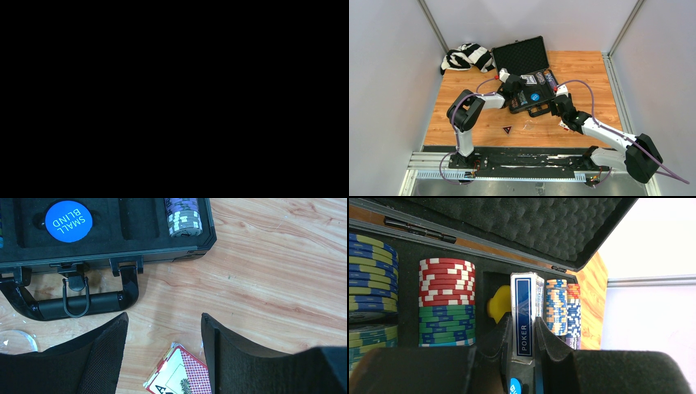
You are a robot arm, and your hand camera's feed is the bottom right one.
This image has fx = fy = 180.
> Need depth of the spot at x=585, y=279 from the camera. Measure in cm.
Close to 50.0 centimetres.
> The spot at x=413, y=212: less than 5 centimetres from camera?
No.
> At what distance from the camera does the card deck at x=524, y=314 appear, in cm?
About 12.6 centimetres.
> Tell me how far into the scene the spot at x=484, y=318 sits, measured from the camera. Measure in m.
About 0.156 metres.
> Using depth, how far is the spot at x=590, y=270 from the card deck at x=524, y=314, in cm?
Straight line: 45.2 centimetres.
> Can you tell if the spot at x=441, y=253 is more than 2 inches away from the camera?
Yes.
